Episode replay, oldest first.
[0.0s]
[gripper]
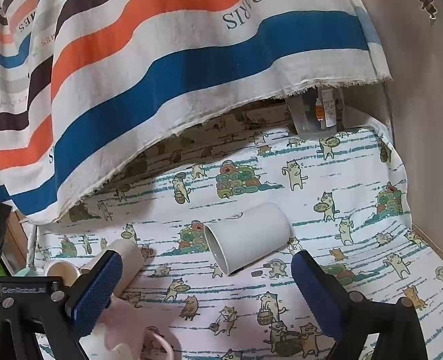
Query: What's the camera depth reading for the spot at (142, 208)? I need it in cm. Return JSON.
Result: {"value_cm": 38.1}
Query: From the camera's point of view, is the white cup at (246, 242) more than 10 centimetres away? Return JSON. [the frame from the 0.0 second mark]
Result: {"value": true}
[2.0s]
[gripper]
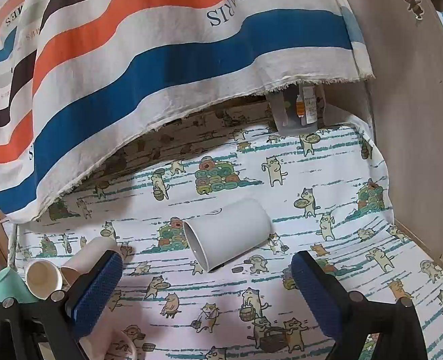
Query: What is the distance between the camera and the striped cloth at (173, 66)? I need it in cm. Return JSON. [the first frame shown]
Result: {"value_cm": 24.5}
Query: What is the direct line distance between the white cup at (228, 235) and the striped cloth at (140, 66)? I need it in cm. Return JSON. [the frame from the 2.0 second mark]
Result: {"value_cm": 25.9}
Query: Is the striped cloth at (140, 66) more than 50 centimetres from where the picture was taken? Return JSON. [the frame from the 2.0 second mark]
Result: {"value": false}
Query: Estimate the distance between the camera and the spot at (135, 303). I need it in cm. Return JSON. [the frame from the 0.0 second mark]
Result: {"value_cm": 25.5}
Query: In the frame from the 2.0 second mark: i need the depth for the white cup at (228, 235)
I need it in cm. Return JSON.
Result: {"value_cm": 26.4}
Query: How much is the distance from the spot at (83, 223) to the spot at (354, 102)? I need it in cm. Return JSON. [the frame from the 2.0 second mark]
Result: {"value_cm": 61.8}
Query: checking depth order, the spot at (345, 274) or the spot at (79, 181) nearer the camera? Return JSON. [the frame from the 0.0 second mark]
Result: {"value": "spot at (345, 274)"}
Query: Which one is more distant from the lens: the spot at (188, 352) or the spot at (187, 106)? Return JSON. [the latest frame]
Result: {"value": "spot at (187, 106)"}
